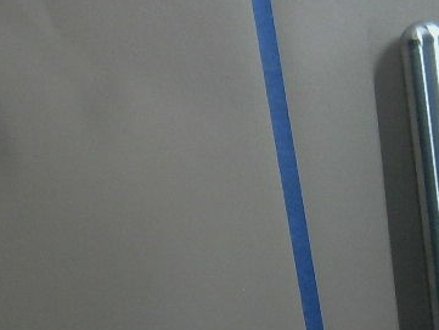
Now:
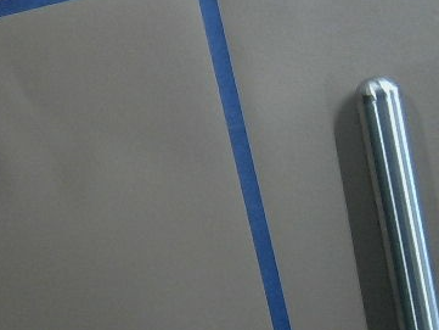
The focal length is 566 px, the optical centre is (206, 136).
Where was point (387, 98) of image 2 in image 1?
[434, 43]
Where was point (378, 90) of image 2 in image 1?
[426, 35]
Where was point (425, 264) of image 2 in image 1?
out of view
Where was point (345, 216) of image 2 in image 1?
[380, 167]
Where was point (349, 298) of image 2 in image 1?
[378, 252]
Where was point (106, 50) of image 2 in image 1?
out of view
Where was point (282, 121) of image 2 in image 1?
[321, 65]
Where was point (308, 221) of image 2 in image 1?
[341, 170]
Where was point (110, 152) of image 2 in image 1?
[139, 89]
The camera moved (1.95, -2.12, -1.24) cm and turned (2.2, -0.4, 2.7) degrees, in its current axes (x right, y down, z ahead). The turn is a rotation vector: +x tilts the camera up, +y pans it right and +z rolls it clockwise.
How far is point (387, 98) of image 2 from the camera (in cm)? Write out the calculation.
Same point in image 1: (434, 43)
Lens distortion: small
Without the rotation = (434, 43) rotated by (-2.2, 0.4, -2.7) degrees = (433, 54)
Parallax in x = 433 - 387 = 46 px
Pixels from centre = 433 - 206 = 227 px
Depth = (focal length · move right - pixels from centre · move ahead) / parallax = (566 · 1.95 - 227 · (-1.24)) / 46 = (1103.7 - (-281.48)) / 46 = 1385.18 / 46 = 30.1 cm
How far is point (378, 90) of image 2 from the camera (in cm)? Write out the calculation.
Same point in image 1: (426, 35)
Lens distortion: small
Without the rotation = (426, 35) rotated by (-2.2, 0.4, -2.7) degrees = (425, 47)
Parallax in x = 425 - 378 = 47 px
Pixels from centre = 425 - 206 = 219 px
Depth = (focal length · move right - pixels from centre · move ahead) / parallax = (566 · 1.95 - 219 · (-1.24)) / 47 = (1103.7 - (-271.56)) / 47 = 1375.26 / 47 = 29.3 cm
